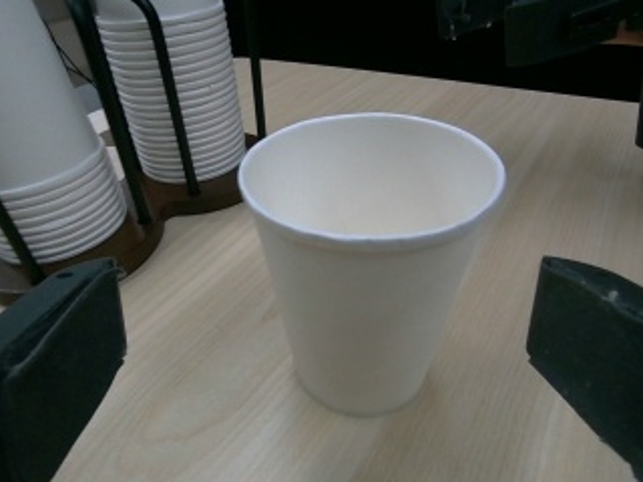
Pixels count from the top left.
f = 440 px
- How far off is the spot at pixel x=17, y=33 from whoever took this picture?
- 0.175 meters.
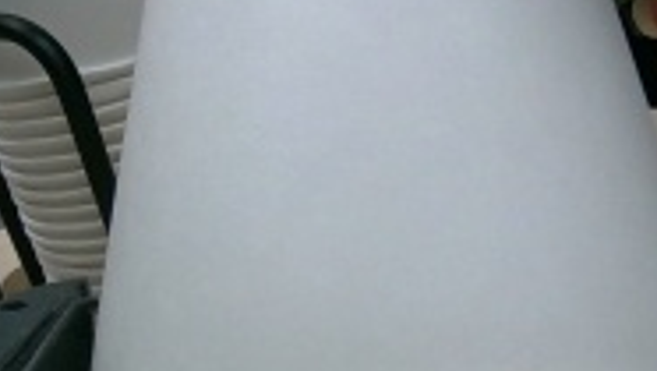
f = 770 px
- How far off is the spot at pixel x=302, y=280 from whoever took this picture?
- 0.068 meters.
